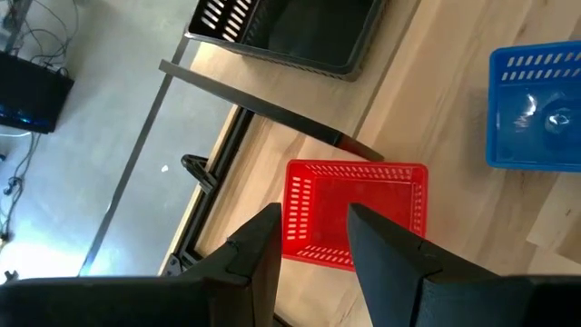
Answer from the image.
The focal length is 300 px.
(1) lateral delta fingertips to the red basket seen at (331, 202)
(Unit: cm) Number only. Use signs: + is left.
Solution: -3.9
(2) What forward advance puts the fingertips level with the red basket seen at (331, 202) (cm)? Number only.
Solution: 24.4
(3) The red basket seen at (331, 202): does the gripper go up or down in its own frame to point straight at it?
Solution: down
